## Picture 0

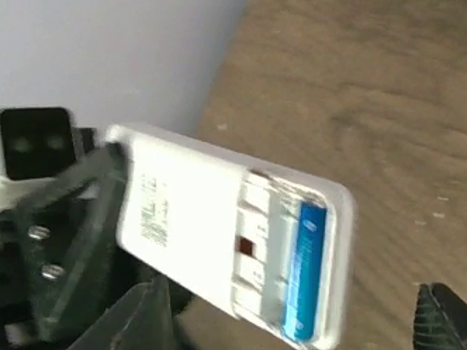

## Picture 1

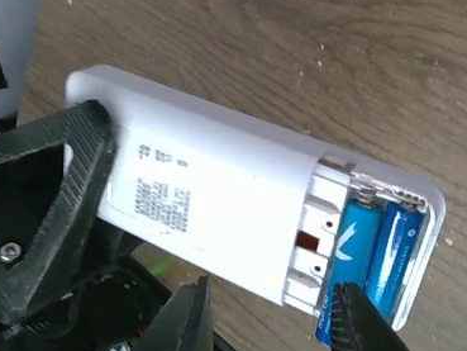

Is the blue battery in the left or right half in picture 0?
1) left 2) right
2) right
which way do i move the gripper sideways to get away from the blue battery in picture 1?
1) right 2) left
2) left
